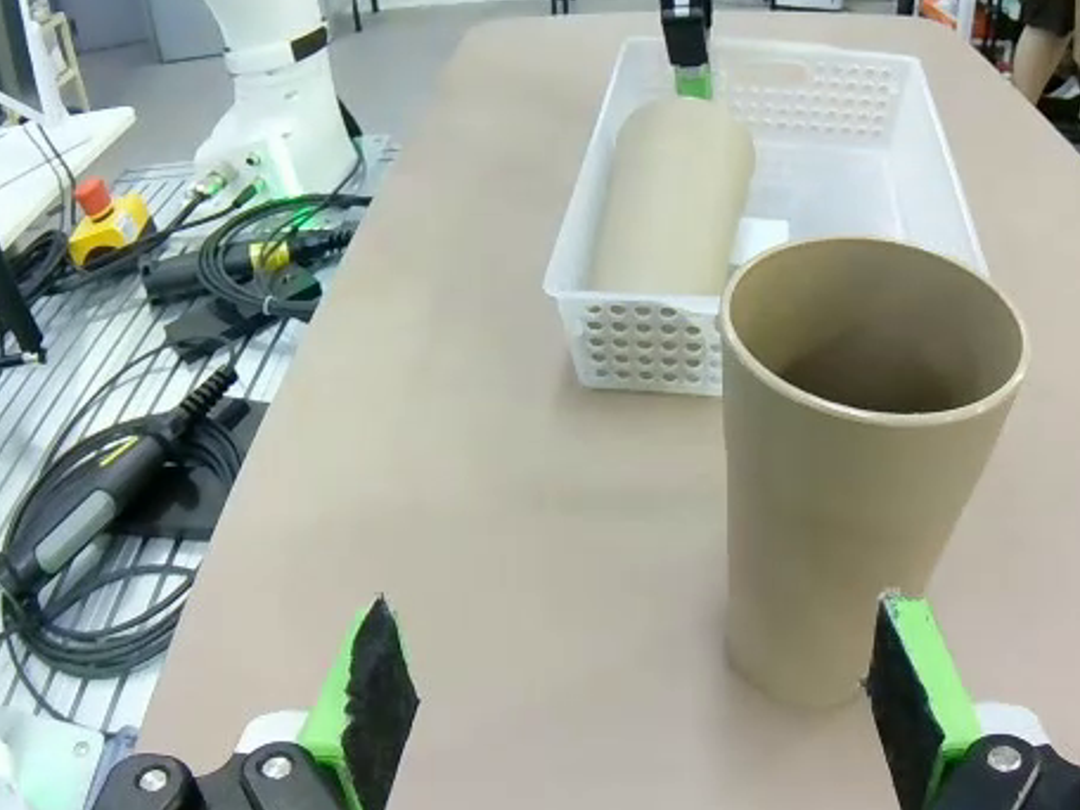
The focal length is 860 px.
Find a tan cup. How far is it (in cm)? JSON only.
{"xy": [875, 356], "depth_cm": 27.8}
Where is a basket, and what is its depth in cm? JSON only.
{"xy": [853, 159], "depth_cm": 61.9}
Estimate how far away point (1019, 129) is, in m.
0.703
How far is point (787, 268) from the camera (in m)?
0.259
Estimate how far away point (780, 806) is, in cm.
26.9
